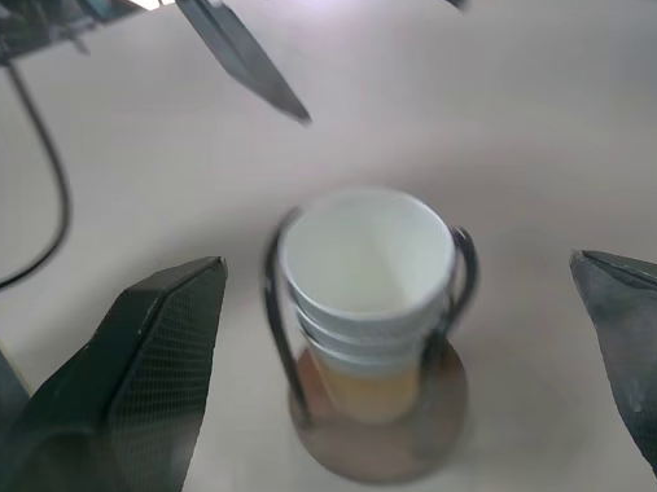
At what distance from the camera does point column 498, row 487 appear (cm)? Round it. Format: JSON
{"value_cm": 26}
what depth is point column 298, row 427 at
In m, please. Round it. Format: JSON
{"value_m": 0.29}
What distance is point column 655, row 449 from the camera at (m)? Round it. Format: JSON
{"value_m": 0.08}
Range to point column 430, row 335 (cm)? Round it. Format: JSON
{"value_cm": 21}
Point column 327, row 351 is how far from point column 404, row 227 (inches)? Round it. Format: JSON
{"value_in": 2}
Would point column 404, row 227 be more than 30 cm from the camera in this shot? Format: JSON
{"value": false}
